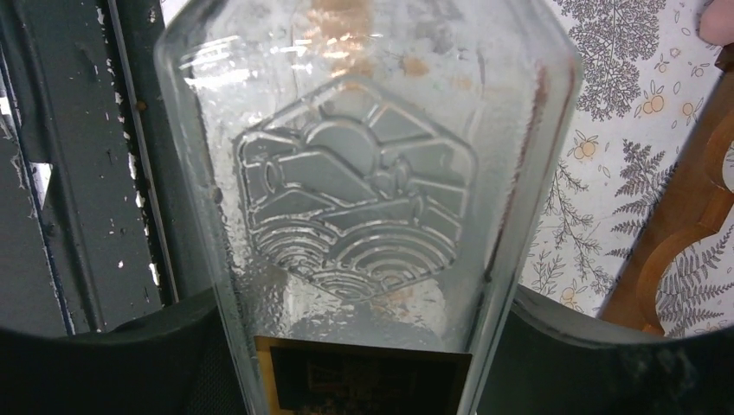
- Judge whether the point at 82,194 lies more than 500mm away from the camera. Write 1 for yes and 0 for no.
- 0
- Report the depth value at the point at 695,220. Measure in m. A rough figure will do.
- 0.23m.
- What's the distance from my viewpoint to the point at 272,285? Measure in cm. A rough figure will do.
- 7cm.
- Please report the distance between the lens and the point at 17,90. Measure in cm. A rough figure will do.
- 22cm.
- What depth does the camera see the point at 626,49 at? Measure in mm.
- 258mm.
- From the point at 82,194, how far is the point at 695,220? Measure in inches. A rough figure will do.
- 15in.
